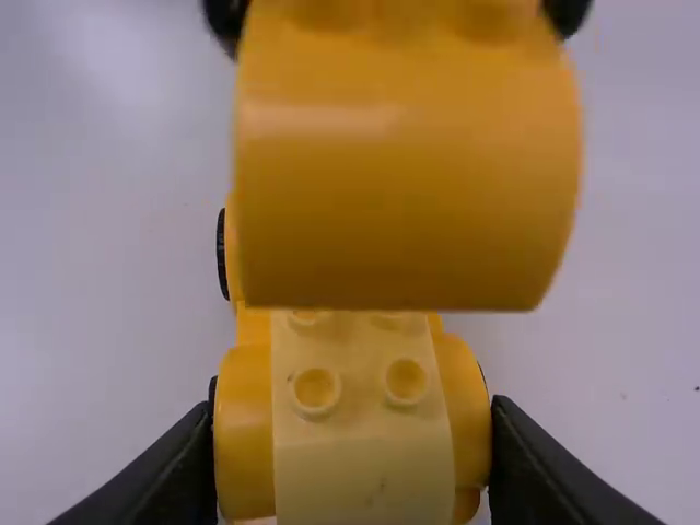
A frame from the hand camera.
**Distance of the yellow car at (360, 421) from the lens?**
About 0.071 metres from the camera.

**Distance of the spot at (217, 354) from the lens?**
About 0.120 metres from the camera.

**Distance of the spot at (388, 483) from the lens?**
About 0.070 metres from the camera.

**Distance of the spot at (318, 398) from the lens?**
About 0.073 metres from the camera.

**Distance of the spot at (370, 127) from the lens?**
About 0.037 metres from the camera.

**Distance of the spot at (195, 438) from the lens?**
About 0.072 metres from the camera.

